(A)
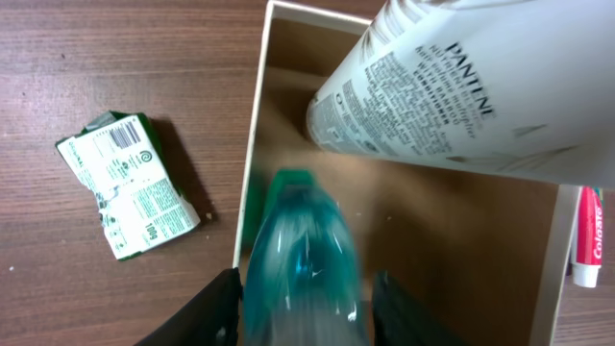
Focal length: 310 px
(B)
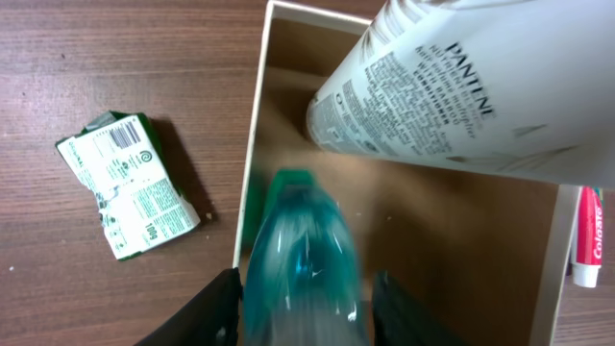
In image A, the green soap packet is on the left.
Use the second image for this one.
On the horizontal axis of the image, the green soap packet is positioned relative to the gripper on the left.
